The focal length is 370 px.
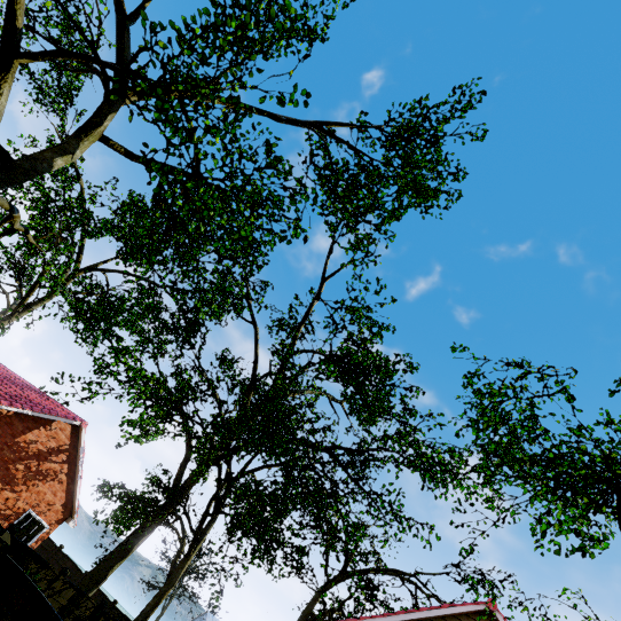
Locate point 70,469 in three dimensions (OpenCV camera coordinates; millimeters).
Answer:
(-13452, 8919, 20975)

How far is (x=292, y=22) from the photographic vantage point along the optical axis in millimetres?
7414

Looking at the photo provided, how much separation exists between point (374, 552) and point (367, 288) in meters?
22.4

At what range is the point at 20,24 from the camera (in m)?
5.22

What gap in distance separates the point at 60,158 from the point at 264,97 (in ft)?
13.7

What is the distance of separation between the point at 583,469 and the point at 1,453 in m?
23.1

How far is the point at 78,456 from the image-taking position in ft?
69.0

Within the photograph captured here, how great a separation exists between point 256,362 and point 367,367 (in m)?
7.66

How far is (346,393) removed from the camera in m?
26.8

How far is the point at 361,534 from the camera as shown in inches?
710

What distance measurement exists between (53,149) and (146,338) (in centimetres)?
2462

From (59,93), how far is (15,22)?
40235 millimetres

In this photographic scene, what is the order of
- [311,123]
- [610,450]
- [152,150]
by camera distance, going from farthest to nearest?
[311,123] → [610,450] → [152,150]

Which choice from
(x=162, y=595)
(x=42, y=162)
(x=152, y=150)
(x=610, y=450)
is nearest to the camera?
(x=152, y=150)

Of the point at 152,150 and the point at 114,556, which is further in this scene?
the point at 114,556

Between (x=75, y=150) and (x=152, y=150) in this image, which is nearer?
(x=152, y=150)

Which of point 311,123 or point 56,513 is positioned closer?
point 311,123

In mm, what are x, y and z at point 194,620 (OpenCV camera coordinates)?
(-23419, 62839, 74871)

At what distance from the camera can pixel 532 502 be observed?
618 centimetres

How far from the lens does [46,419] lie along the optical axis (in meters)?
19.2

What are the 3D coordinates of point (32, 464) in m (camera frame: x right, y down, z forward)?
(-14.21, 7.90, 19.19)

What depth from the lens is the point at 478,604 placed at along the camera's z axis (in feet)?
41.3

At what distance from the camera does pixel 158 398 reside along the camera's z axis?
1884 centimetres
